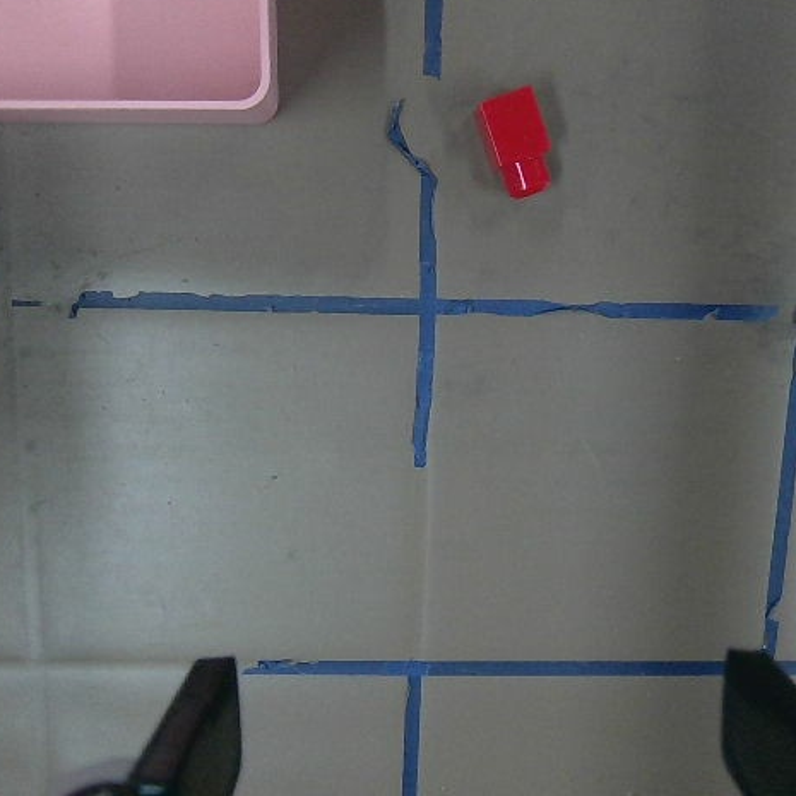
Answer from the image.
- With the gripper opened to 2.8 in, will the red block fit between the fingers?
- yes
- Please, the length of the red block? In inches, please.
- approximately 2.3 in
